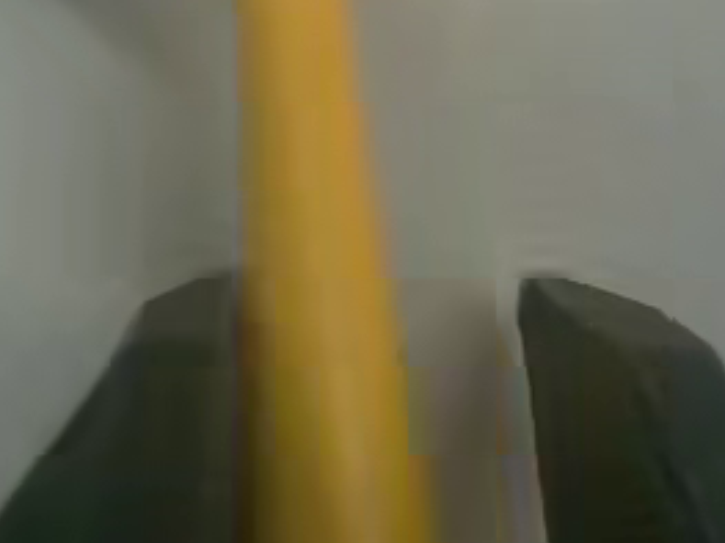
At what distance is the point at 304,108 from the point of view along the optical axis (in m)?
0.101

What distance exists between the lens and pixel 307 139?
0.099 metres

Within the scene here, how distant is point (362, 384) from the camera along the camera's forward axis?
88 millimetres

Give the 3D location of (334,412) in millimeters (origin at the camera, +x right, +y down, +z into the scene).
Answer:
(-2, 11, 85)

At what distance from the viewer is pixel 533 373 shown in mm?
96

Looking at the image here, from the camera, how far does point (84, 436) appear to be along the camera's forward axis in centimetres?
6.9

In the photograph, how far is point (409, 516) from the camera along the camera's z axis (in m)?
0.084

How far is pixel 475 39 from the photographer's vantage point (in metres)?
0.112

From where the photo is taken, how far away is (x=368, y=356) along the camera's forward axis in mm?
89

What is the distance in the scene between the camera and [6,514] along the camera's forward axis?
67 mm
